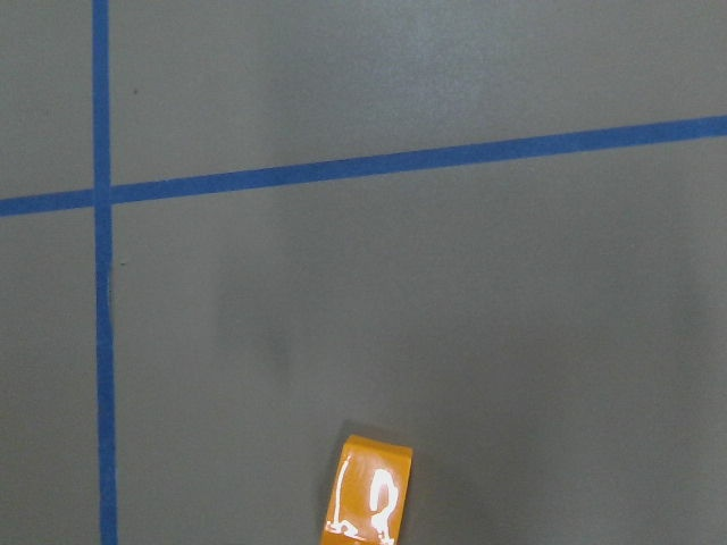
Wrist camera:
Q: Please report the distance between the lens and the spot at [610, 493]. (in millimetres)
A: 238 millimetres
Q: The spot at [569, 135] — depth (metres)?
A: 0.26 metres
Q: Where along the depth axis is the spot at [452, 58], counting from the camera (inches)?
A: 10 inches
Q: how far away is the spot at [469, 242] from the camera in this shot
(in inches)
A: 10 inches
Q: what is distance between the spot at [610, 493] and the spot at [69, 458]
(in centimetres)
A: 27 centimetres
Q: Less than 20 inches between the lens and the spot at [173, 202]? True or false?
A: true
